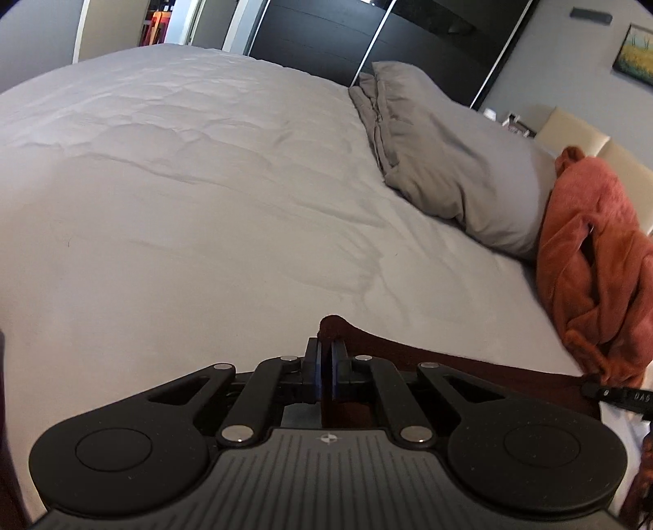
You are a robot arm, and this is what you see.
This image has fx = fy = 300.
Am I right that the spot at (407, 327) is closer to the camera than the spot at (451, 369), or not?

No

How far apart, point to point, are the spot at (213, 190) and the spot at (410, 189)?

11.8 inches

Camera-to-spot at (213, 190) range?

11.7 inches

Is the spot at (342, 274) or is the spot at (525, 241) the farther one from the camera?

The spot at (525, 241)

Report the depth value at the spot at (239, 248).

10.0 inches

How far apart, point to point, are the spot at (451, 369) and the spot at (342, 274)?

7.8 inches

Let me know the depth of the spot at (410, 189).

18.0 inches

